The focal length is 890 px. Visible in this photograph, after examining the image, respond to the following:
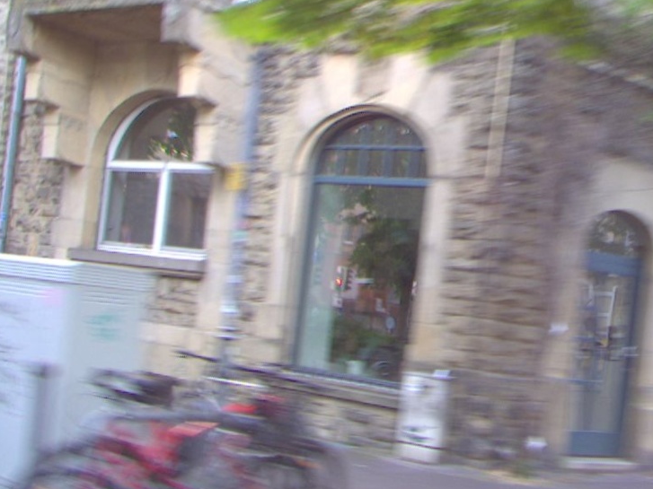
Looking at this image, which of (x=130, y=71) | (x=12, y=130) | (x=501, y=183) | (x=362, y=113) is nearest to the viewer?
(x=501, y=183)

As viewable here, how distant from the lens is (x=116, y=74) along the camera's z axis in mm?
12351

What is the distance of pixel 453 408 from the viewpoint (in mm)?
8543

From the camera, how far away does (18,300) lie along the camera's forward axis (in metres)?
5.38

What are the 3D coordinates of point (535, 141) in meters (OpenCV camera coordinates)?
(2.06, -1.00, 8.69)

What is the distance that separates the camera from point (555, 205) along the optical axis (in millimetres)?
8602

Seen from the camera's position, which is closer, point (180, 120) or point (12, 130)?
point (12, 130)

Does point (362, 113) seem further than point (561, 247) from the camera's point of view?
Yes

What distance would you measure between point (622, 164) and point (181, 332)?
18.0 ft

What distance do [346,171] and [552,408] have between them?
3.95 m

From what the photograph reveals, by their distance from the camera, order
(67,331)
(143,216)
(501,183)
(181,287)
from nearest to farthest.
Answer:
(67,331) → (501,183) → (181,287) → (143,216)

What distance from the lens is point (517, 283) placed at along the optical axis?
8584 millimetres

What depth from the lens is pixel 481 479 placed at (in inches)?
316

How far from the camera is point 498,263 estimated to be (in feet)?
28.1

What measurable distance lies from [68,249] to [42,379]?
834 cm

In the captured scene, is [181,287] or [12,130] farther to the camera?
[12,130]

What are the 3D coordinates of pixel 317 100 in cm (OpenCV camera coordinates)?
(-5, -151, 1022)

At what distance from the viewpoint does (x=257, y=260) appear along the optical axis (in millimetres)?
10480

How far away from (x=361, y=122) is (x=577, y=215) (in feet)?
8.66

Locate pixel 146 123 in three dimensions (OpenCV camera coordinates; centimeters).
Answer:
(-267, -178, 1513)

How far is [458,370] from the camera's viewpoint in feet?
28.4

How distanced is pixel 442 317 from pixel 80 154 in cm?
586

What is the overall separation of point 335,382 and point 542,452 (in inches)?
94.3
